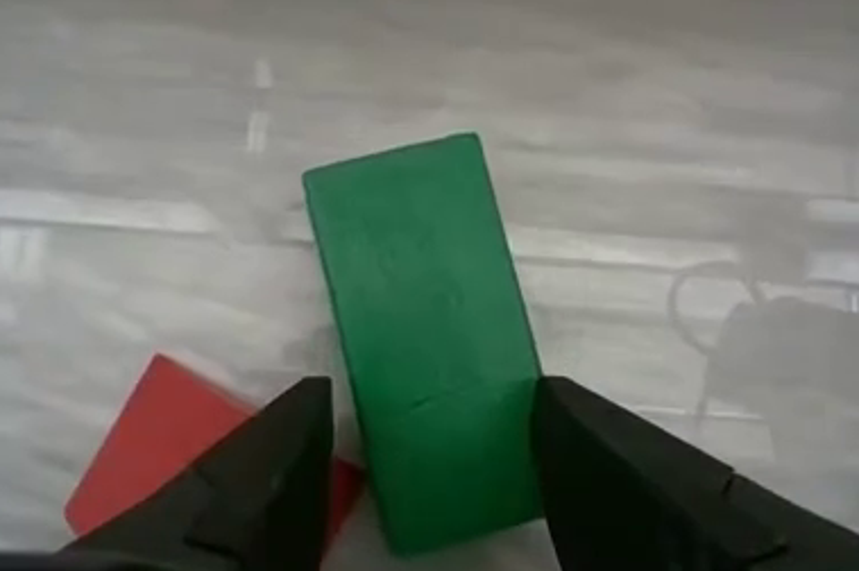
- With the green block at x=440, y=356 as the goal, is the required motion of the red block at x=180, y=418 to the left or to the right in the image?
- Right.
- Considering the gripper fingers open to 5 cm, is the green block at x=440, y=356 narrow enough to fit between them?
- Yep.
